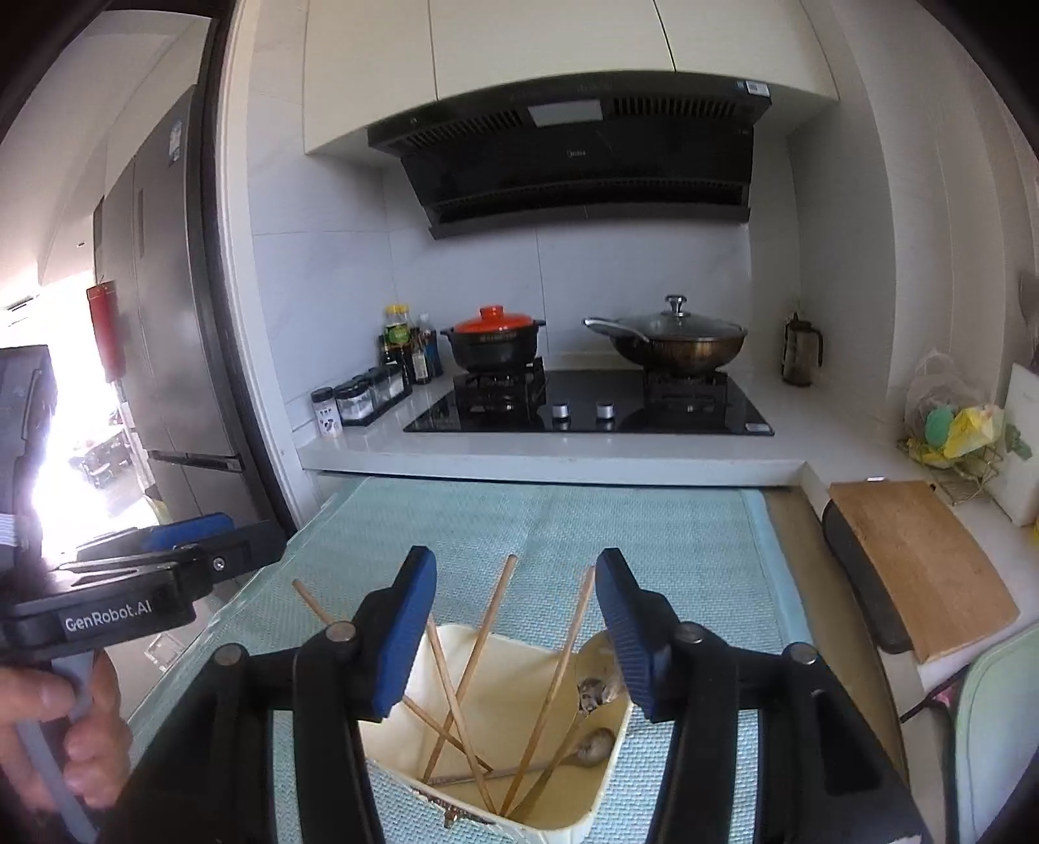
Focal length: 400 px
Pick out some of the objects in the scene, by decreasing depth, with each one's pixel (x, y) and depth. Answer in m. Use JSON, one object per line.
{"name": "spice jar", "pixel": [397, 328], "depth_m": 1.100}
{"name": "spice jar", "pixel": [395, 371], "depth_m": 1.044}
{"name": "spice jar", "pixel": [378, 378], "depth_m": 0.966}
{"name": "black gas stove", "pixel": [528, 398], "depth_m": 0.901}
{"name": "spice jar", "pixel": [353, 398], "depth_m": 0.877}
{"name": "black pot with orange lid", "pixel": [498, 339], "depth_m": 0.845}
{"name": "spice jar", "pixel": [323, 402], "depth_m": 0.821}
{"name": "black range hood", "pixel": [625, 144], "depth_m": 0.704}
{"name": "cream plastic container", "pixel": [502, 702], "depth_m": 0.262}
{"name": "metal spoon", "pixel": [594, 748], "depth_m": 0.251}
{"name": "metal spoon", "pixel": [599, 675], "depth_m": 0.214}

